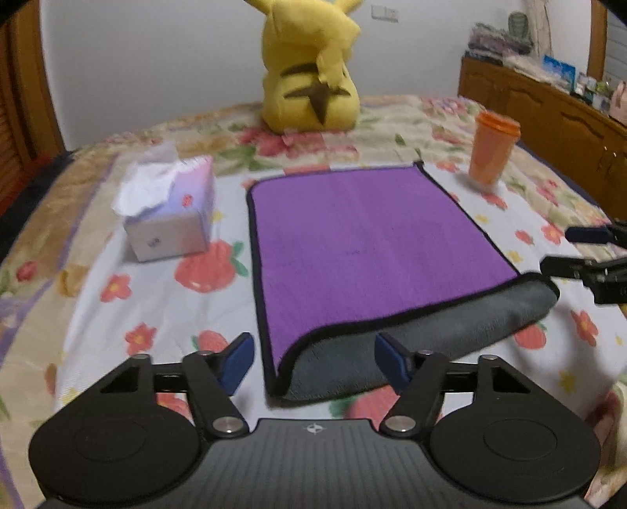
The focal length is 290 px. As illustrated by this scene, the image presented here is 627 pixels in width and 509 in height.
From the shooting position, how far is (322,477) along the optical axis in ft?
0.143

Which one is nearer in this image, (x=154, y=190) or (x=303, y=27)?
(x=154, y=190)

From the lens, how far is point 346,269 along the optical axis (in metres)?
0.290

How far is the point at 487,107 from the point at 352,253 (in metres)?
1.763

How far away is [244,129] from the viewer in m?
0.667

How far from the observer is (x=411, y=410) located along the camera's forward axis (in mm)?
65

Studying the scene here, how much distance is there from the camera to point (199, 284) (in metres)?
0.275

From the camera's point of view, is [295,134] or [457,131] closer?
[295,134]

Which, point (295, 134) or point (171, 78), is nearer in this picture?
point (295, 134)

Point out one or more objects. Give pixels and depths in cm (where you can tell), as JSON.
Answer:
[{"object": "purple towel", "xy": [364, 250], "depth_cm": 31.0}, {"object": "orange lidded cup", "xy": [493, 150], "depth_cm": 37.6}, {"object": "wooden cabinet", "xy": [549, 114]}, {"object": "tissue box", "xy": [169, 211], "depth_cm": 26.9}, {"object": "yellow plush toy", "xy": [313, 78], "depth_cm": 53.5}]

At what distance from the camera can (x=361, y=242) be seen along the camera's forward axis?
0.320 metres

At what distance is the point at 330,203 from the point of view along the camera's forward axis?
37.6 cm

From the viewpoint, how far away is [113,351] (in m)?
0.212

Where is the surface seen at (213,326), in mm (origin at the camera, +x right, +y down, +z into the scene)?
(-90, 48, 240)

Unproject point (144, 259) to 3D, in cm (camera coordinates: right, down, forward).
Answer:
(-19.8, -1.4, 29.2)

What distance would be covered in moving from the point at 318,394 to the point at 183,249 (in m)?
0.214

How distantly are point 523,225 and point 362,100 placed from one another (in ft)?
2.321

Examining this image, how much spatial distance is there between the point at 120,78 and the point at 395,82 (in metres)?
1.627
